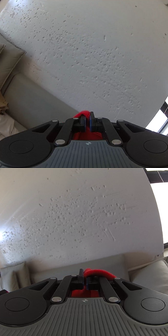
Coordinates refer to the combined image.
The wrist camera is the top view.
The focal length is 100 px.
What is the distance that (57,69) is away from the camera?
0.67 metres

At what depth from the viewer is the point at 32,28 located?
2.034ft

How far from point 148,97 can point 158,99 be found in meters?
0.15

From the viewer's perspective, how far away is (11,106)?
1.725ft

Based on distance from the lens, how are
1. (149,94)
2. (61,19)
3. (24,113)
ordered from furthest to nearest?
(149,94), (61,19), (24,113)

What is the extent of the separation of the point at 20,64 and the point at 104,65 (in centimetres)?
67.1

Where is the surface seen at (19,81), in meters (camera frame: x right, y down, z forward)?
(-0.471, -0.027, 0.584)

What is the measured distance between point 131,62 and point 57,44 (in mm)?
565

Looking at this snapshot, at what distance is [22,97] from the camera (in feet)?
1.85

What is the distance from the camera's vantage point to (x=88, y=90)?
68.7 cm

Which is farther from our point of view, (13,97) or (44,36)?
(44,36)

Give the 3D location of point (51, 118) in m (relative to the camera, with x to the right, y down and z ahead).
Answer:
(-0.218, 0.219, 0.574)

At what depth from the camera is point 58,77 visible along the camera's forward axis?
2.226ft

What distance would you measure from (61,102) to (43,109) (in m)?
0.14

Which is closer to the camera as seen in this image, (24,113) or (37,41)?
(24,113)

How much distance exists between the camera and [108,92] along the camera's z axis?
687 mm

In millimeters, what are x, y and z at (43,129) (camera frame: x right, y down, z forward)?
(-39, 41, 77)

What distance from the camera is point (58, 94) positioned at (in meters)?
0.70

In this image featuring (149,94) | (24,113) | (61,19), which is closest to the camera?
(24,113)

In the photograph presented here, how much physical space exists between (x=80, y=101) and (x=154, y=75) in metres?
0.66

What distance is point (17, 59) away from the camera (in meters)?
0.56

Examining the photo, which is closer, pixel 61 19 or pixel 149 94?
pixel 61 19

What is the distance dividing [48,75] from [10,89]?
317 millimetres
